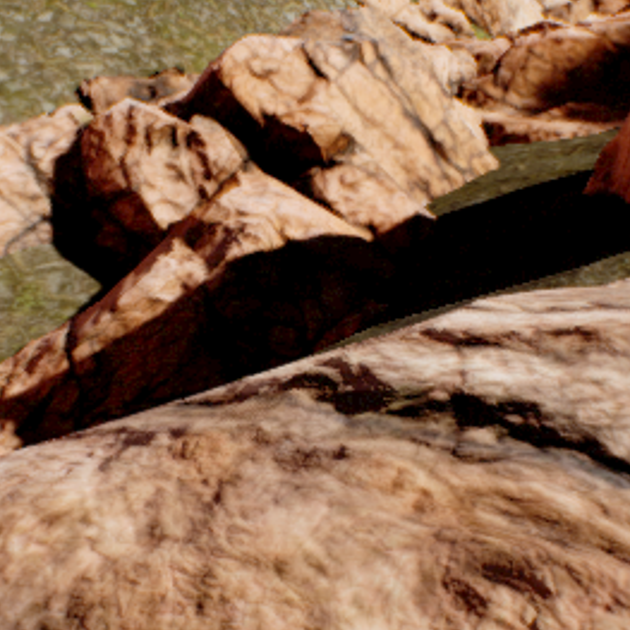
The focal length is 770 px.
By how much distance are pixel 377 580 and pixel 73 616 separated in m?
0.74

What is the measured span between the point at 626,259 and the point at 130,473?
506 centimetres

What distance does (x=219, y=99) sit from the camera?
25.1m

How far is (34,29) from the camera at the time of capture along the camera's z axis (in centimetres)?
3349

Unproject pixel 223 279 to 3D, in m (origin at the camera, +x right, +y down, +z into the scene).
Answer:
(-2.27, -0.83, 18.80)

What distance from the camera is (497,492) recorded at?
7.53 ft

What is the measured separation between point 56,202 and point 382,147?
1116 cm

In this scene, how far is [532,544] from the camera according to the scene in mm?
1731

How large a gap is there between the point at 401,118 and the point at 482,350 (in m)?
25.3

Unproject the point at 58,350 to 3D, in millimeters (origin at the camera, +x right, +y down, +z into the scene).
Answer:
(-6480, 951, 19101)

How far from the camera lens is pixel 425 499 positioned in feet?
7.49

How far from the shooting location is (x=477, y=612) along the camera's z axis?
4.93 feet

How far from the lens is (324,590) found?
169 centimetres

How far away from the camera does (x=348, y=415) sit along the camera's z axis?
302 cm

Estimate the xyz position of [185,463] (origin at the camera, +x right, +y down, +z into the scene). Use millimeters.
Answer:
(-496, 571, 2879)

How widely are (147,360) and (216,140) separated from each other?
9539 millimetres

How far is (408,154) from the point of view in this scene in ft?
89.2
